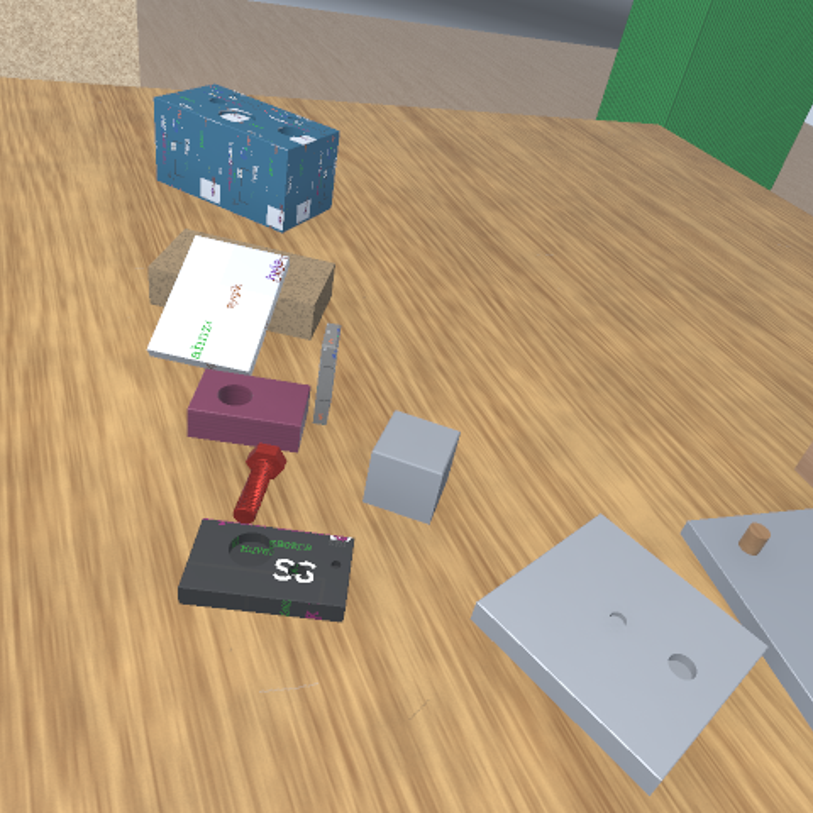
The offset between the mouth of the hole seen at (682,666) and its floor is 0.6 centimetres.
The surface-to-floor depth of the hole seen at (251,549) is 0.7 centimetres.
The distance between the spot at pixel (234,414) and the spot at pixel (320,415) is 5.6 centimetres.
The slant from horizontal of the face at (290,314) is 90 deg.
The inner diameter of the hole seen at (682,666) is 1.4 centimetres.
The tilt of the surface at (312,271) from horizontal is 0 deg.
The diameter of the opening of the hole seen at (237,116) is 3.2 centimetres.
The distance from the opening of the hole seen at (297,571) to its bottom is 0.7 centimetres.
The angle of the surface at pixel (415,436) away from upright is 90 deg.
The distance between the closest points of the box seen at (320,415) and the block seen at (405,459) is 4.5 centimetres.
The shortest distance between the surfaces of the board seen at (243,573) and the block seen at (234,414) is 7.1 centimetres.
